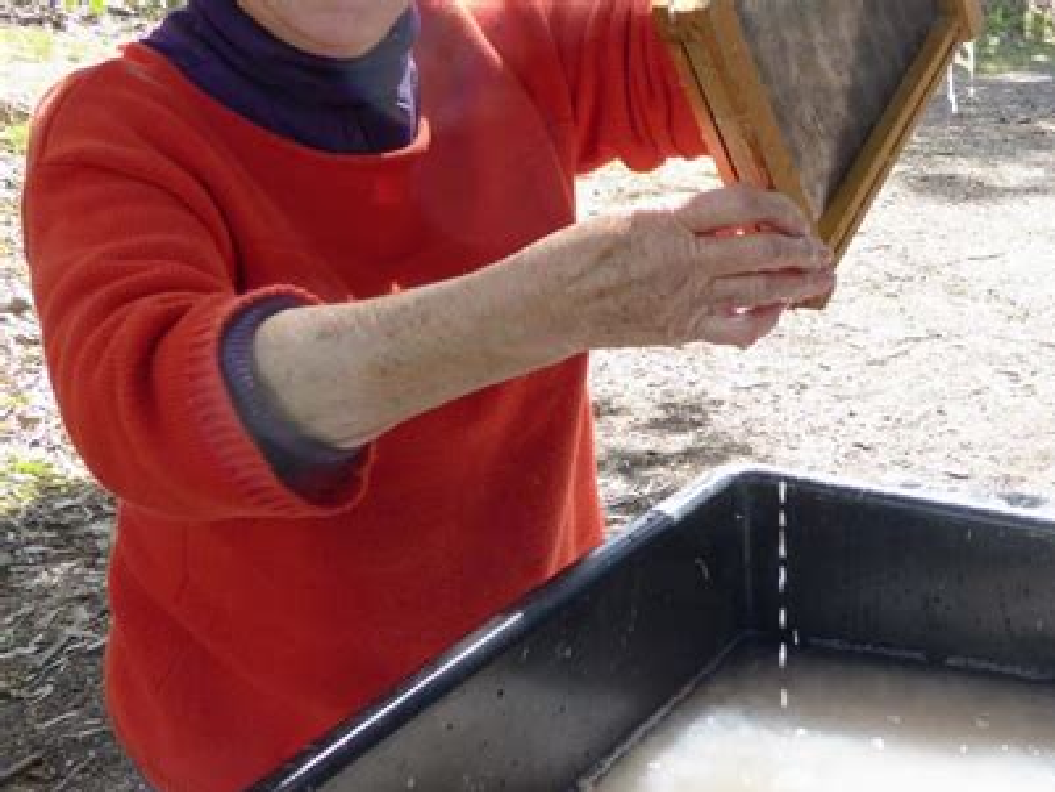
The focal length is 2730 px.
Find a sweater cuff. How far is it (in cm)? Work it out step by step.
Position in the image: (272, 424)
Edge pixels: (232, 319), (322, 498)
Apparent size = √((322 − 232)² + (498 − 319)²) = 200 px
Physical size ≈ 10.7 cm
Distance = focal length × physical size ÷ apparent size = 2730 × 10.7 ÷ 200 = 146.1 cm
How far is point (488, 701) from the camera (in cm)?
170.1
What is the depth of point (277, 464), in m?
1.46
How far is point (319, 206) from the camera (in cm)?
165.9
